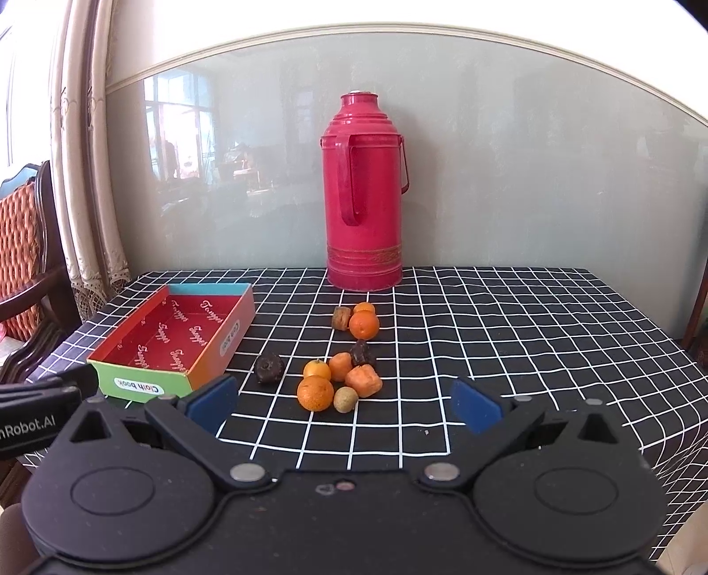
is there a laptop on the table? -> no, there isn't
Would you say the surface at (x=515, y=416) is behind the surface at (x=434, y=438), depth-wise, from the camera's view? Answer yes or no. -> no
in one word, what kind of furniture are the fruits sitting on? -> table
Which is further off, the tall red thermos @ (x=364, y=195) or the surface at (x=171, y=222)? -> the surface at (x=171, y=222)
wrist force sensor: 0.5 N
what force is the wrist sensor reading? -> 0.5 N
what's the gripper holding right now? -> nothing, it's empty
